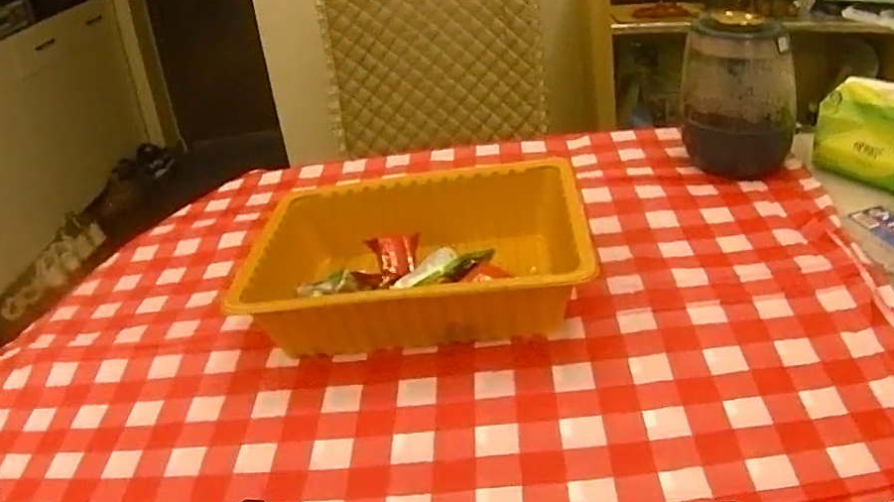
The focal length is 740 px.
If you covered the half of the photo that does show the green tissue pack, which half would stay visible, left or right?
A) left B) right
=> A) left
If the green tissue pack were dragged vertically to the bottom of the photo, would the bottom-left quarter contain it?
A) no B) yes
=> A) no
